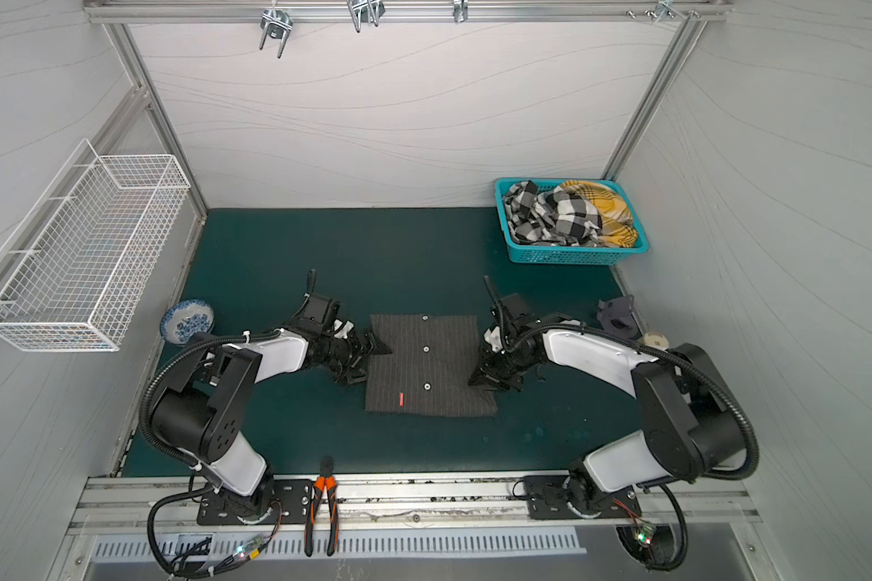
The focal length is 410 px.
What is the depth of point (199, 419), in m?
0.46
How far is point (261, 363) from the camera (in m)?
0.51
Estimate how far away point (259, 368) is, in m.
0.51
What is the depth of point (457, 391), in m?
0.85
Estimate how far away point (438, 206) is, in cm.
125.8
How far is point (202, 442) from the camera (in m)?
0.45
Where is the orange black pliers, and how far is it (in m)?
(326, 480), 0.765 m
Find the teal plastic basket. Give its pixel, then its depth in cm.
(518, 253), 107.0 cm
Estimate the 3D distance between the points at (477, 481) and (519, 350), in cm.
29.4
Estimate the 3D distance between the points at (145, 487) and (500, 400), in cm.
70.7
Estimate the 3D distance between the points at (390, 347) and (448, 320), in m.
0.15
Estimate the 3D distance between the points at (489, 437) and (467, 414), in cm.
6.1
